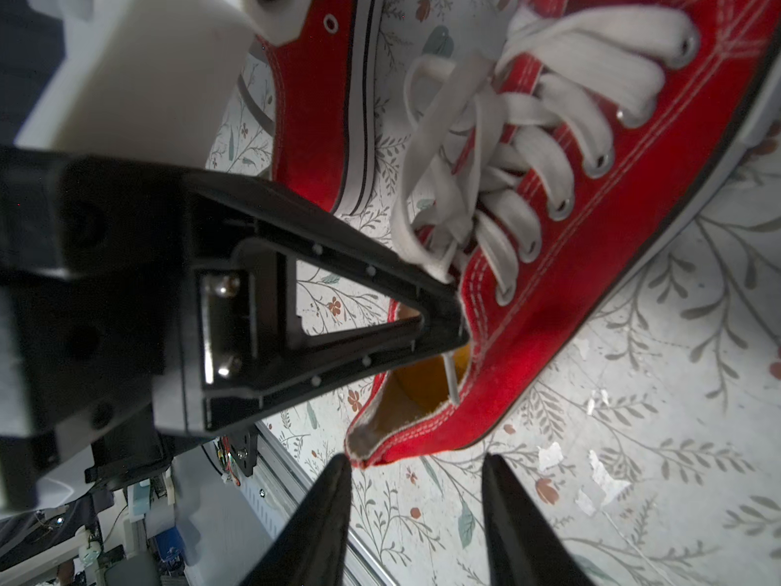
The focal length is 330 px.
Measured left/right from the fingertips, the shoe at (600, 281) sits 62 mm to the right.
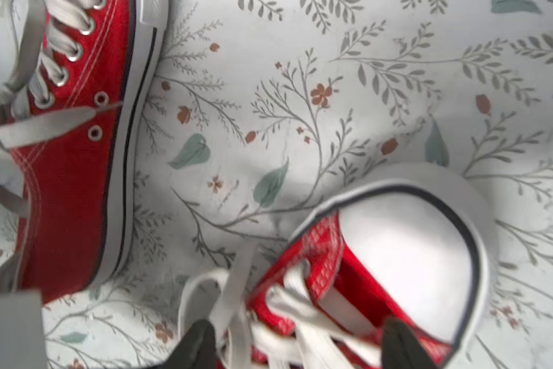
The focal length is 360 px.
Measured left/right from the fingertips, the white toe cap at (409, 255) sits 40 mm to the right.
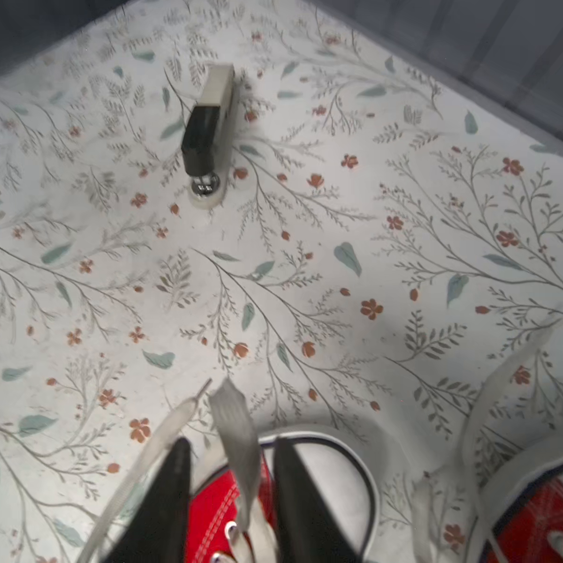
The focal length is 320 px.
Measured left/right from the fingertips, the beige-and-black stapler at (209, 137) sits 24 mm to the left.
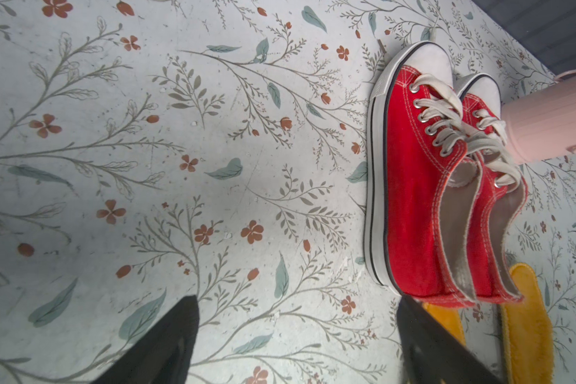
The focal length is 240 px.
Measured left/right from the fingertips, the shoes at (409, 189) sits 97 mm to the right.
